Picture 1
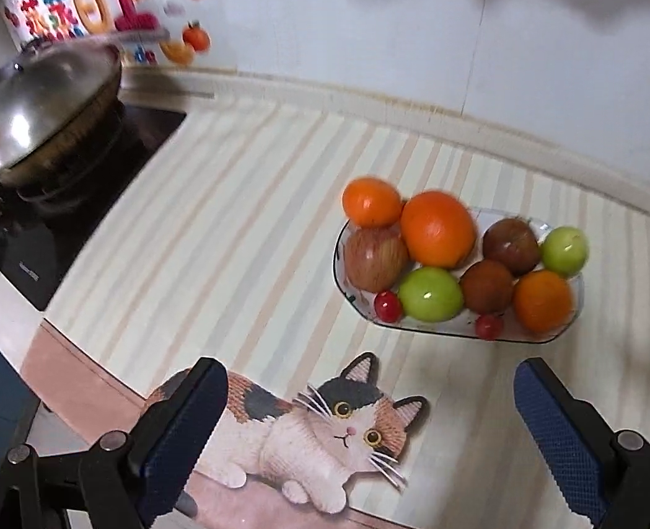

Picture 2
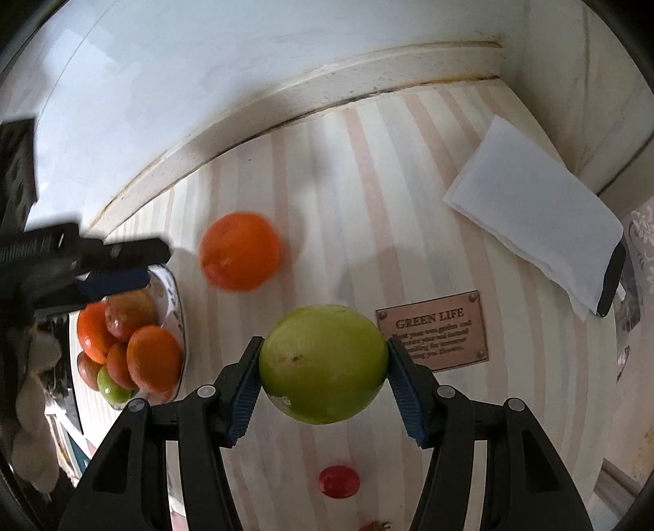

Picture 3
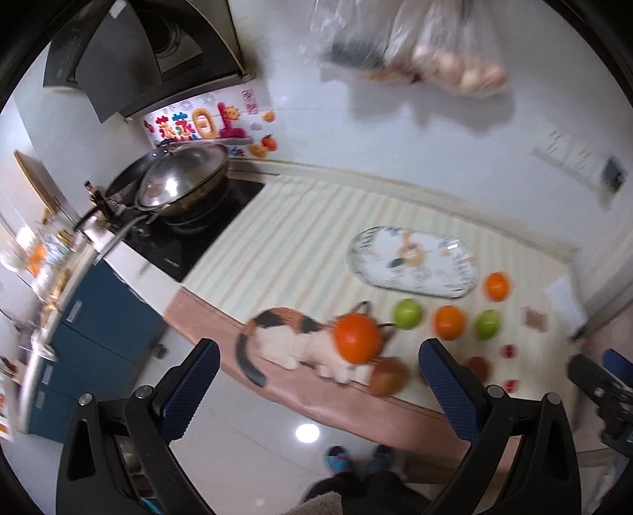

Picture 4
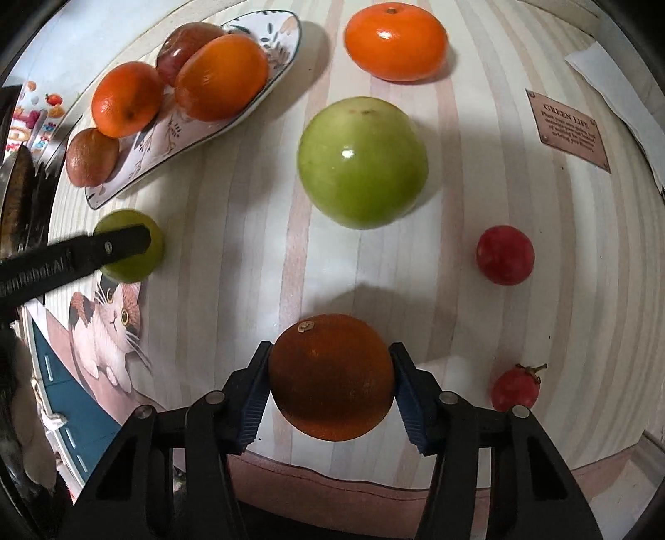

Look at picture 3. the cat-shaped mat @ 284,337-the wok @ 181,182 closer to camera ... cat-shaped mat
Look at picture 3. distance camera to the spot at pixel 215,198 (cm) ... 62
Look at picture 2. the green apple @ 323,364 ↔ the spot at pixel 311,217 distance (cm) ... 13
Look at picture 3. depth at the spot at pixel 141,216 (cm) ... 62
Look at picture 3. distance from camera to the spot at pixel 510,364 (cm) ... 31
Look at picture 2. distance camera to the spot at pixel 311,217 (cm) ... 19
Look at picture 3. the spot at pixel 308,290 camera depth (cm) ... 46
